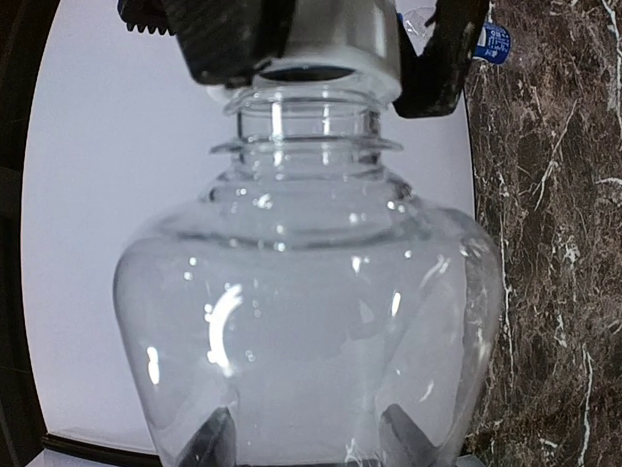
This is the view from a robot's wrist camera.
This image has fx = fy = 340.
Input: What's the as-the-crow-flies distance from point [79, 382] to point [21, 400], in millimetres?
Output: My estimate is 2482 mm.
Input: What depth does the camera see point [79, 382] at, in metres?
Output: Point [79, 382] sits about 0.551 m away.
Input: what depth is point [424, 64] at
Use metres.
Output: That's 0.054 m.
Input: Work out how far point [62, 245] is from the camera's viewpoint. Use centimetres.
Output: Somewhere near 55.1 cm.
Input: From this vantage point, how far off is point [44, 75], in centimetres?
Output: Roughly 54.6 cm.
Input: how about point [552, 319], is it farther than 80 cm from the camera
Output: no
